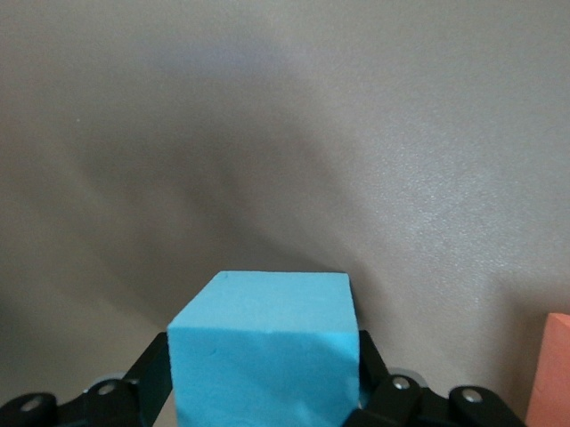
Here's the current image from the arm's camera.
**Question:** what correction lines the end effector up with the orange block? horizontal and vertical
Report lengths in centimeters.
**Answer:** right 12.0, down 1.8

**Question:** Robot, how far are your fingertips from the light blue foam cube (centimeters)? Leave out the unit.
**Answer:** 6.7

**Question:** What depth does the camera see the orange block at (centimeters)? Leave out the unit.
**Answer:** 14.2

